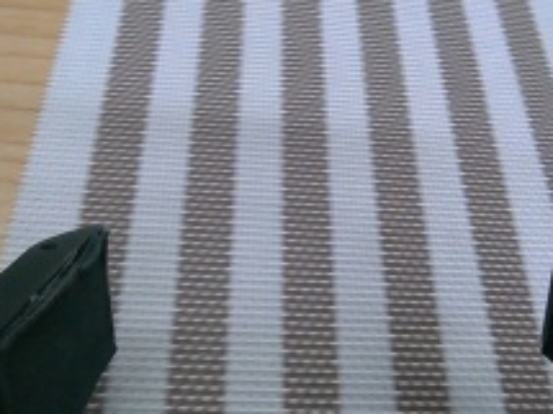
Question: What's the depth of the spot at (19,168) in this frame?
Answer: ~5.0in

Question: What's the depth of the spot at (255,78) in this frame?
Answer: ~5.9in

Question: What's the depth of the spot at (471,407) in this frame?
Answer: ~4.3in

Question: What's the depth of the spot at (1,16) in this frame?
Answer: ~6.0in

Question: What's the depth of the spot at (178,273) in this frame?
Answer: ~4.6in

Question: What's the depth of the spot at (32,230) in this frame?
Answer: ~4.7in

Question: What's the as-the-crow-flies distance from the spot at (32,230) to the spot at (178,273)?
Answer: ~1.3in

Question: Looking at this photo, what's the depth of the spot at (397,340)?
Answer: ~4.5in

